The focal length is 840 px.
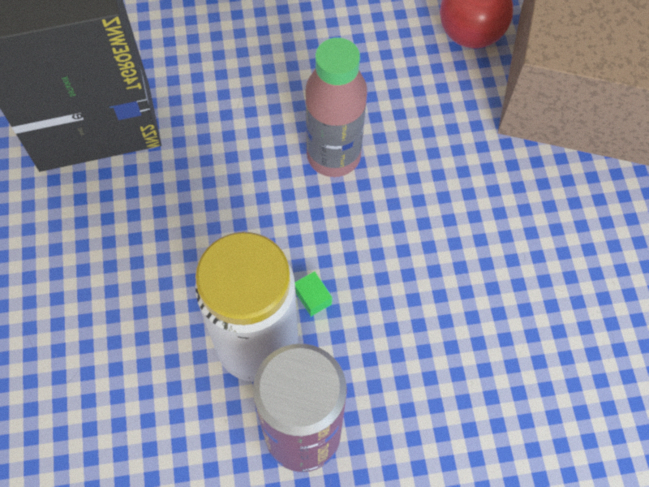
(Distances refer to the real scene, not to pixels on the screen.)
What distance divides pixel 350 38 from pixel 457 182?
165 mm

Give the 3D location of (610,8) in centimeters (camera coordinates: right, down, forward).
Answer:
(21.4, -17.6, 63.1)

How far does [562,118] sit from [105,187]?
36.5 centimetres

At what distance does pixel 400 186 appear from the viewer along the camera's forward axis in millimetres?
677

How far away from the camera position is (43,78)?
57.6cm

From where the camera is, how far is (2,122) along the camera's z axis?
0.70 metres

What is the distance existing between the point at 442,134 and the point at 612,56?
14.7 centimetres

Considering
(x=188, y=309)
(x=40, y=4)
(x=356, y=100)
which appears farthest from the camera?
(x=188, y=309)

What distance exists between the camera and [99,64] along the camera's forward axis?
22.76 inches

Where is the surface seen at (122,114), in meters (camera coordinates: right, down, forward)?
(-0.152, -0.098, 0.636)

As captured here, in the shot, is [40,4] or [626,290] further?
[626,290]

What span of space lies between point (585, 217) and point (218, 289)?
12.77 inches

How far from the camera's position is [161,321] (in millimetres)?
628

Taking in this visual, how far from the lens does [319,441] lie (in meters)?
0.49

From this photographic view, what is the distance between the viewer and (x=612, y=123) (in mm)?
647

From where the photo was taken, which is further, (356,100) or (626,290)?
(626,290)

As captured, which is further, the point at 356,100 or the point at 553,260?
the point at 553,260

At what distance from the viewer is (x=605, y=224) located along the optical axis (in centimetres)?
66.5

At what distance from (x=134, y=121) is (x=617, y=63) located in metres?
0.36

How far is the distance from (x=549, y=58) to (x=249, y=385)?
32.2 cm

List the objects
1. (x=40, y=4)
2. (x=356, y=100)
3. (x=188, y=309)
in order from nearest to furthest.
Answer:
1. (x=40, y=4)
2. (x=356, y=100)
3. (x=188, y=309)

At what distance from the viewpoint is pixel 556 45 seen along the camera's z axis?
617 millimetres

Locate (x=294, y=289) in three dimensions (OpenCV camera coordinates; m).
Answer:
(-0.019, 0.028, 0.513)
